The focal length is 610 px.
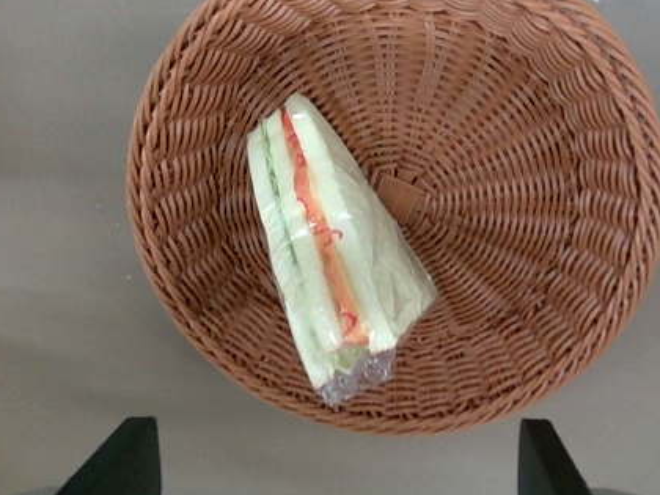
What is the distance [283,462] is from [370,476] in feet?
0.225

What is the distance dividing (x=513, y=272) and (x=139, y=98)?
0.254 metres

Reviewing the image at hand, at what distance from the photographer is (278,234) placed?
317mm

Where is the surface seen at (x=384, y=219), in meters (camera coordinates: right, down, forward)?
(0.030, -0.015, 0.329)

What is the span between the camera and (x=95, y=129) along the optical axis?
1.283ft

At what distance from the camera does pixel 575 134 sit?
33.4 centimetres

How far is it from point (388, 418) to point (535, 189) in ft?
0.560

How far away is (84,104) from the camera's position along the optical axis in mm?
385

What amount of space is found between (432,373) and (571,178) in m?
0.154

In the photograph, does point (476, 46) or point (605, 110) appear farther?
point (476, 46)

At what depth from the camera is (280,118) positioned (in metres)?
0.336

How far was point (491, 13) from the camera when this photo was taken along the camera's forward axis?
0.300 m

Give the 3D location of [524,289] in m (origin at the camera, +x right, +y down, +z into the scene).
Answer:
(0.125, 0.027, 0.383)

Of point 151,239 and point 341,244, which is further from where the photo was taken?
point 151,239

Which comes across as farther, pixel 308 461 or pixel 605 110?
pixel 308 461

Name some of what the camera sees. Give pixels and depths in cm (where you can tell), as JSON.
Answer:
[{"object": "seemingly film-wrapped sandwich", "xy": [329, 249]}, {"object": "basket", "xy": [542, 161], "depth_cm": 34.4}]

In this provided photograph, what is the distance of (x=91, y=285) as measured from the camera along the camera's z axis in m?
0.440

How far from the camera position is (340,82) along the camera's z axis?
34.2cm
